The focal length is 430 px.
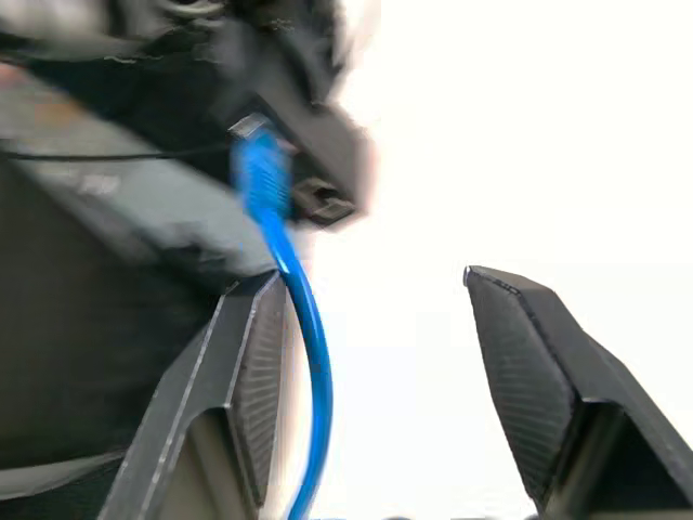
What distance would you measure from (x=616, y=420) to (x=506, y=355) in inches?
0.91

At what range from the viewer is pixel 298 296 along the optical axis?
3.75 inches

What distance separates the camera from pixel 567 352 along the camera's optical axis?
64 millimetres

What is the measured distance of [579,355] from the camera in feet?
0.209

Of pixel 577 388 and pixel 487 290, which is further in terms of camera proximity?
pixel 487 290

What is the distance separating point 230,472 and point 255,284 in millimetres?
33

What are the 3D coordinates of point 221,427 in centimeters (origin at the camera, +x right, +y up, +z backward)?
(-1.7, -2.4, -6.1)

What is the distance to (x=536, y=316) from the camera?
71 millimetres

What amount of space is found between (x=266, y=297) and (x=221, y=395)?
0.95 inches

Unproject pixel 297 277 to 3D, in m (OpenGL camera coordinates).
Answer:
(-0.010, -0.004, -0.096)

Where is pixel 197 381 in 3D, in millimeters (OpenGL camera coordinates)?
(-21, -18, -63)

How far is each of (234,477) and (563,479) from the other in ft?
0.166

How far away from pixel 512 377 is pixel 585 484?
19 mm

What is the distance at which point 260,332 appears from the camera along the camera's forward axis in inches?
2.96

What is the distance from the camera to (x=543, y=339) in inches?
2.64

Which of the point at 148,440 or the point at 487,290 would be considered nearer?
the point at 148,440

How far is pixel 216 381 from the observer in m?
0.063

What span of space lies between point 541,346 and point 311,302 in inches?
1.92

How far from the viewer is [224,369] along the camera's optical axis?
2.53 inches

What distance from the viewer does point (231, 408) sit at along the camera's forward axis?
6.0cm
